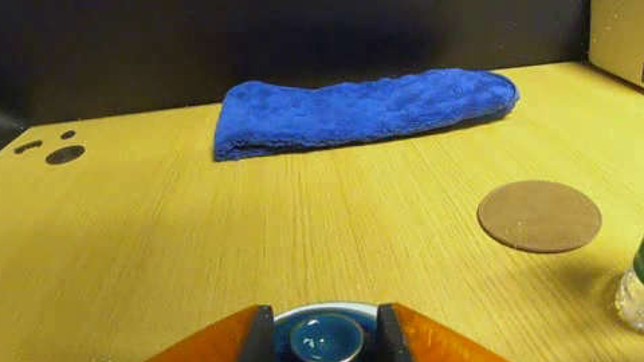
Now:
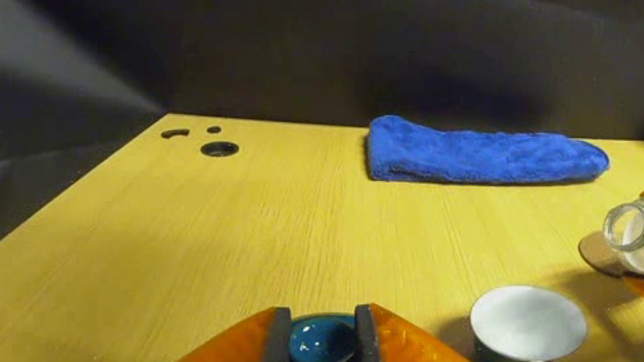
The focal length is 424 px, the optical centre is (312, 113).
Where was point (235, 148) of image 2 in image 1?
[82, 150]
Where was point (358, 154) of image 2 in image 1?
[210, 134]
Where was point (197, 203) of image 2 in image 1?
[25, 220]
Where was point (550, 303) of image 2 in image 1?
hidden
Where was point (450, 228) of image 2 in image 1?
[302, 208]
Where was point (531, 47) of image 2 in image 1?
out of view
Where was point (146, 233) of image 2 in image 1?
out of view
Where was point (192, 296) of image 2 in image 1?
out of view
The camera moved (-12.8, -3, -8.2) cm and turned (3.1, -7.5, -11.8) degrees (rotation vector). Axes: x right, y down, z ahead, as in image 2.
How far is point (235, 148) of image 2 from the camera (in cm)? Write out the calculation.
Same point in image 1: (82, 150)
Lens distortion: too large to triangulate
Depth ≈ 58.9 cm
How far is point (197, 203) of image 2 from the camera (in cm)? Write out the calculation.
Same point in image 1: (25, 220)
Lens distortion: too large to triangulate
Depth ≈ 44.4 cm
